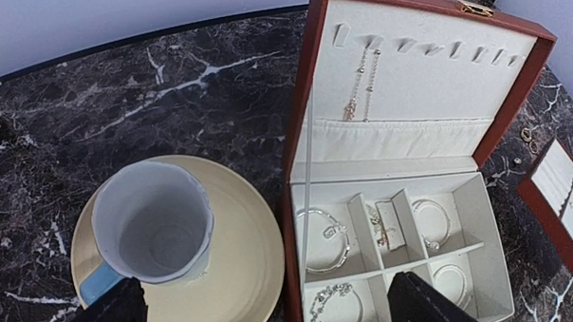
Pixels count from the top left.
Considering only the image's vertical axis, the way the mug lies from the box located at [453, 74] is down.
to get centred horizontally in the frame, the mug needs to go right.
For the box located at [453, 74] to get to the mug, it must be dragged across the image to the left.
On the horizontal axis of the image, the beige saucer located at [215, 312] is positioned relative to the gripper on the left.
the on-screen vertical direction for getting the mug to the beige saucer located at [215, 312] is down
